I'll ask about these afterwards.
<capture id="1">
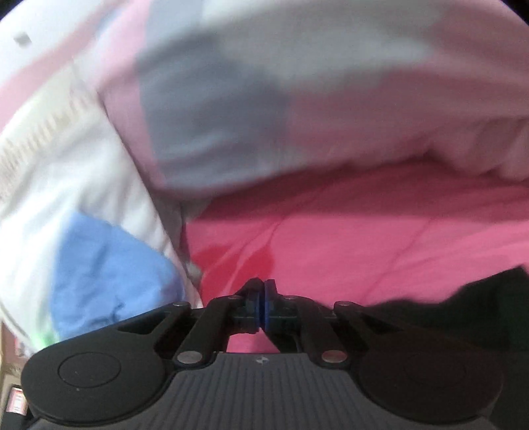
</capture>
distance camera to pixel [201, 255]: 30.7 centimetres
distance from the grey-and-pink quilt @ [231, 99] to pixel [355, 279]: 18.7 centimetres
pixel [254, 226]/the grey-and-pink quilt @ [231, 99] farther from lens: Pixel [254, 226]
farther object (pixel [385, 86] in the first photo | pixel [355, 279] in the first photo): Pixel [355, 279] in the first photo
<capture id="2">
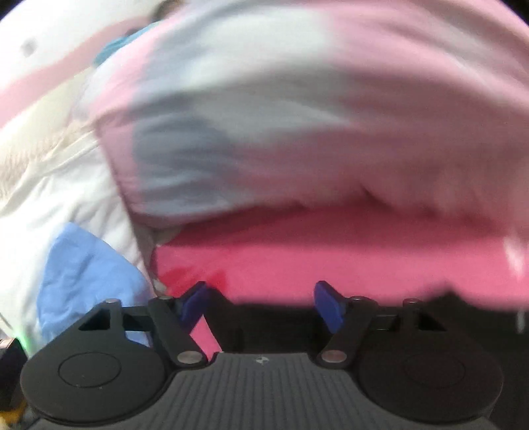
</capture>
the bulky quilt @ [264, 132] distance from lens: 19.7 centimetres
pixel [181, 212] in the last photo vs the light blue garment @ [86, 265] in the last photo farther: Pixel [181, 212] in the last photo
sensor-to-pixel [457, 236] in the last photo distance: 23.5 centimetres
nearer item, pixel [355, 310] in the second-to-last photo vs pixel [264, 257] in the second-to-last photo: Pixel [355, 310] in the second-to-last photo
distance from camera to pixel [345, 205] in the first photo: 26.0 centimetres
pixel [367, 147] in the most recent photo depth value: 19.8 centimetres
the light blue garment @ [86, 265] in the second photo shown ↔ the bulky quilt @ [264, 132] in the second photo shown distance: 23.9 centimetres
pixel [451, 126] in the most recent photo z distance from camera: 15.1 centimetres
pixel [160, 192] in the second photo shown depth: 29.3 centimetres
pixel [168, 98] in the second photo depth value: 19.7 centimetres
